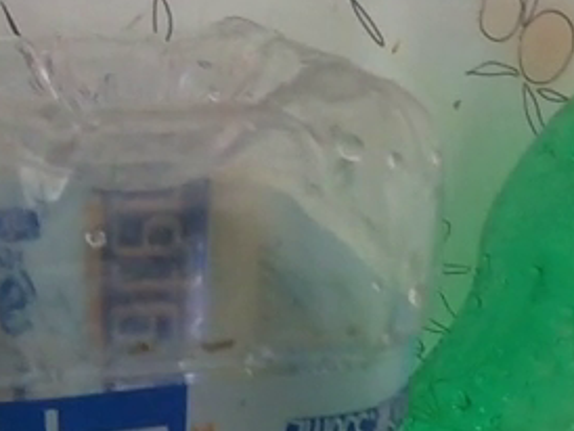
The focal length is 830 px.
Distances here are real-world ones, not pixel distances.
**how far between pixel x=480, y=342 and pixel x=570, y=153
No need to be exact. Tell me briefly.**
About 0.03m apart.

**Can you tell if pixel x=40, y=13 is closer to the camera than pixel x=480, y=342?**
yes

**Tell which is farther away: pixel x=193, y=70 or pixel x=570, y=153. Tell me briefly.**
Pixel x=570, y=153.

**So how far away from us is pixel x=91, y=409 in this picture? No need to be exact. Answer in a sentence.**
Pixel x=91, y=409 sits about 0.07m away.

**From where this photo was taken, how far away is pixel x=338, y=63? No need to be exact. Tell me briefly.**
0.13m or so.

**If I'm looking through this camera, how far away is pixel x=82, y=9? No need to be exact. Tell me briefly.**
Close to 0.11m.

**I need the actual distance from pixel x=91, y=409 to pixel x=338, y=63, not the on-screen one. No need to be exact. Tell me briefly.**
Somewhere around 0.08m.

